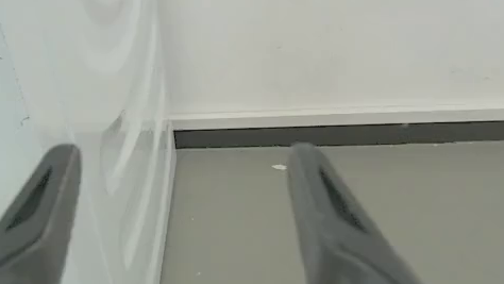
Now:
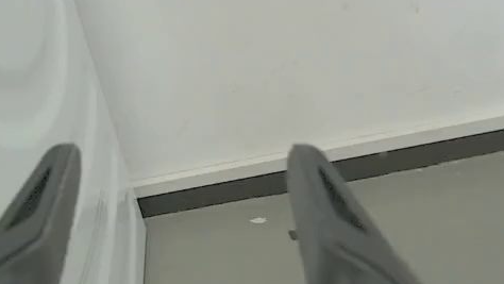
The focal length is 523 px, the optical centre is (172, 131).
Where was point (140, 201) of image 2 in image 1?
[176, 133]
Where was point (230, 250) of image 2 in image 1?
[251, 189]
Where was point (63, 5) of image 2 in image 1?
out of view
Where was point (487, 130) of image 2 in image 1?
out of view
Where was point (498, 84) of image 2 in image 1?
out of view
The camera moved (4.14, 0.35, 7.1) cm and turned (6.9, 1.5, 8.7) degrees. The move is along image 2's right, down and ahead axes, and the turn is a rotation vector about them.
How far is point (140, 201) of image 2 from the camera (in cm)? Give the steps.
Same point in image 1: (176, 133)
Lens distortion: small
Corrected for the turn = (176, 133) rotated by (-6.9, -1.5, -8.7) degrees = (167, 196)
Shift in x = 167 - 140 = 27 px
Pixels from centre = 167 - 172 = -5 px
Depth = (focal length * move right - pixels from centre * move ahead) / shift = (523 * 4.14 - (-5) * 7.1) / 27 = (2165.22 - (-35.5)) / 27 = 2200.72 / 27 = 81.5 cm
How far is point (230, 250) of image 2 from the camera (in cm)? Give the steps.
Same point in image 1: (251, 189)
Lens distortion: small
Corrected for the turn = (251, 189) rotated by (-6.9, -1.5, -8.7) degrees = (251, 241)
Shift in x = 251 - 230 = 21 px
Pixels from centre = 251 - 172 = 79 px
Depth = (focal length * move right - pixels from centre * move ahead) / shift = (523 * 4.14 - 79 * 7.1) / 21 = (2165.22 - 560.9) / 21 = 1604.32 / 21 = 76.4 cm
